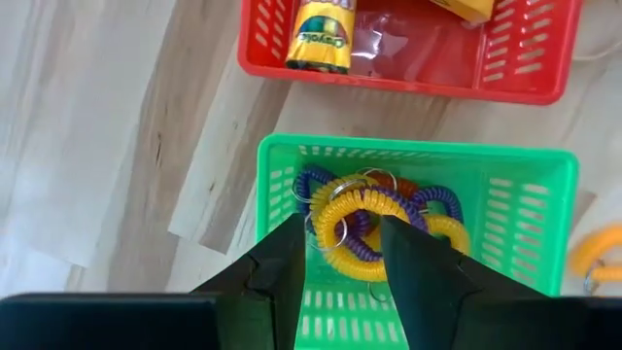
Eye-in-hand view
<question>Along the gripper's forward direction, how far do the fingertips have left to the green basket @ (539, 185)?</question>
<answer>about 2.2 in</answer>
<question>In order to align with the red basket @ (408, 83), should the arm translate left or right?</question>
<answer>right</answer>
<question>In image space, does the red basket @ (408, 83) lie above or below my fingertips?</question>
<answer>above</answer>
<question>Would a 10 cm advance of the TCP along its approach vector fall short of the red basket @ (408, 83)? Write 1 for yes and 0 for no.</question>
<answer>0</answer>
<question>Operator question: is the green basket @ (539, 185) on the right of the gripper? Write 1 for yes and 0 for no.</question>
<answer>1</answer>
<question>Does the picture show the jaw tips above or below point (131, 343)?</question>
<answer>above</answer>
